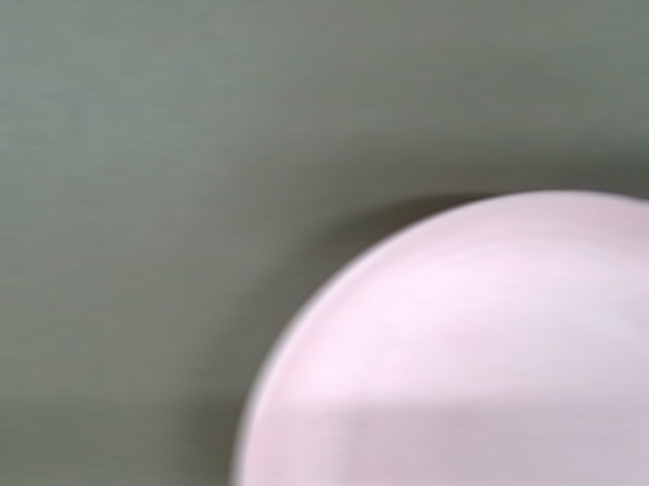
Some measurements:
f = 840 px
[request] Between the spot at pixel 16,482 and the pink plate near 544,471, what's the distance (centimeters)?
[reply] 19.1
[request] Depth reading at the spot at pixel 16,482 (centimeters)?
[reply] 29.6
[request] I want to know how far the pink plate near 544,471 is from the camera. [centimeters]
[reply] 29.3
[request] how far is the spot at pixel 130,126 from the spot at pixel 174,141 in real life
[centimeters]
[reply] 1.5
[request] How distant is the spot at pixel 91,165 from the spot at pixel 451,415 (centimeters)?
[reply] 15.0
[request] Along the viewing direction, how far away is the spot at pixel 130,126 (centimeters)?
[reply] 28.2
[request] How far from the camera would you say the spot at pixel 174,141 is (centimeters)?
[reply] 28.2
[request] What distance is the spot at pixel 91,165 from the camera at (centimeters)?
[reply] 28.3
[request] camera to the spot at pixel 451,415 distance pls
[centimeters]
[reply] 29.1
